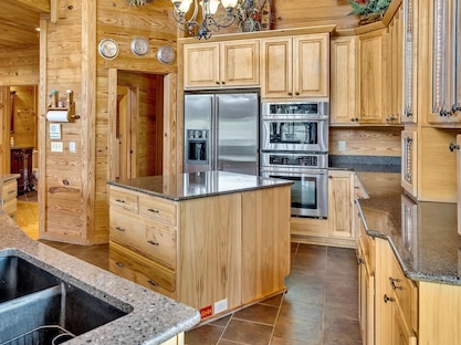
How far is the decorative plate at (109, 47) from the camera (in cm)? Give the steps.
Edge pixels: (97, 49), (119, 49)
Physical span: about 25.4 cm
Span in the image = 119 - 97 = 22 px
Focal length: about 390 px
Depth = focal length * physical span / span in the image = 390 * 25.4 / 22 = 450.3 cm
